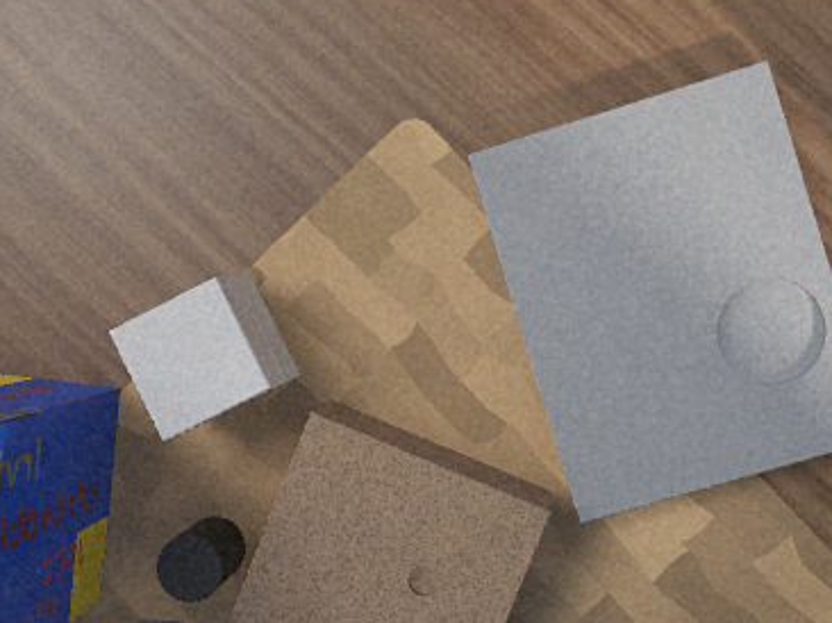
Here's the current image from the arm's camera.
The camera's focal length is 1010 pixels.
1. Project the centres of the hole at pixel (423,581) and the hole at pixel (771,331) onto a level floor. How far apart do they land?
roughly 5.9 in
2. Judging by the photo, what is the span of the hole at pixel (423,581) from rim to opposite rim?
roughly 0.4 in
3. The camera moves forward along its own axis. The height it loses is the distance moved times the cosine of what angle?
roughly 8 degrees
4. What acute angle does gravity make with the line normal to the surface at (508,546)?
roughly 0 degrees
